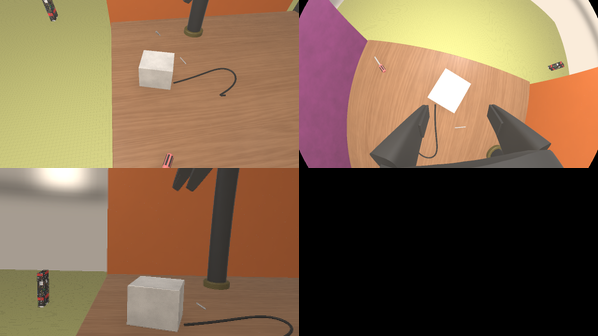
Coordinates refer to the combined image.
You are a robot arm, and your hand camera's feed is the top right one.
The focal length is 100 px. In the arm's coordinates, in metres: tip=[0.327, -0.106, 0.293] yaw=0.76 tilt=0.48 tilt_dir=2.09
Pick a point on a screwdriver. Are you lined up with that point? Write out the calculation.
Screwdriver: at (380, 65)
Going straight down, the gripper lands at: (444, 103)
Offset right in the image ~ -0.267 m
Offset up in the image ~ 0.138 m
Image right, in the arm's axes = (cos(yaw), sin(yaw)) = (cos(0.76), sin(0.76)) = (0.725, 0.689)
Image up, in the arm's axes = (-sin(yaw), cos(yaw)) = (-0.689, 0.725)
Move = offset right * image right + offset up * image up = -0.267 * (0.725, 0.689) + 0.138 * (-0.689, 0.725) = (-0.289, -0.084) m
New position = tip + move = (0.327, -0.106) + (-0.289, -0.084) = (0.038, -0.190) m
Length of the move = sqrt((-0.289)**2 + (-0.084)**2) = 0.301 m
Lined up (within 0.02 m)? 0.301 >= 0.02, so no
